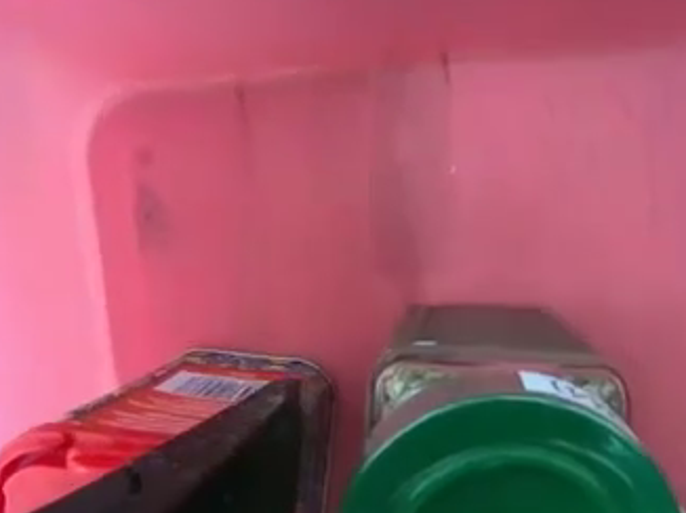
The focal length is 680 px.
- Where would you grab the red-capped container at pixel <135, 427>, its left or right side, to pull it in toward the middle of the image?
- Right
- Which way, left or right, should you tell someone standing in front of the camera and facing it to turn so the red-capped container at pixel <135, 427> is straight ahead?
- Right
